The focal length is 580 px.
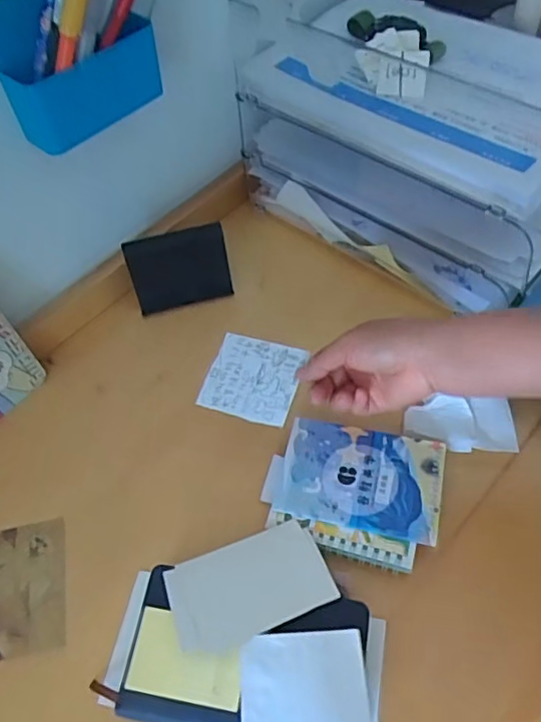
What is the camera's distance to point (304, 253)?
0.64 m

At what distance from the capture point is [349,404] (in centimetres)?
43.1

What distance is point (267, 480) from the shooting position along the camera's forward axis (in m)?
0.48

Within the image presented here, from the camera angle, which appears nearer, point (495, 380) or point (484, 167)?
point (495, 380)

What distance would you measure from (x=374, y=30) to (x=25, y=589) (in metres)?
0.58

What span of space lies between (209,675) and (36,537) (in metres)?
0.18

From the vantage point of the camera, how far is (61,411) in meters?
0.53

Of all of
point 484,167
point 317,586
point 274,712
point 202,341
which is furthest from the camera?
point 202,341

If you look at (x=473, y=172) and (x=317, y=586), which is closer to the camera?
(x=317, y=586)

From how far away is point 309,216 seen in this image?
618 millimetres

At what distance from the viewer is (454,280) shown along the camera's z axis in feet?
1.82

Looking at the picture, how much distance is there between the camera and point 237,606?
39.5 centimetres

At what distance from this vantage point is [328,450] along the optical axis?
47.7 cm

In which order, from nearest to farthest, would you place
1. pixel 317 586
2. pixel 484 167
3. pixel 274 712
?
pixel 274 712 < pixel 317 586 < pixel 484 167

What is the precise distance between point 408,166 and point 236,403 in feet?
0.80

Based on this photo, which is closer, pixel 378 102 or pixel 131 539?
pixel 131 539

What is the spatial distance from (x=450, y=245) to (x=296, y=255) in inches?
7.10

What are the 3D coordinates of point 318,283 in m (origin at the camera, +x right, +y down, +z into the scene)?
(0.052, -0.084, 0.630)

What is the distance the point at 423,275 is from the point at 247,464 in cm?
25.4

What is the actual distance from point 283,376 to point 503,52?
379mm

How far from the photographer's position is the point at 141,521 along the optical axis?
1.557ft

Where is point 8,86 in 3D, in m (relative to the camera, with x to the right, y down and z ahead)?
(-0.191, -0.200, 0.418)

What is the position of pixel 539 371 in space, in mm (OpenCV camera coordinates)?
(166, 6, 361)
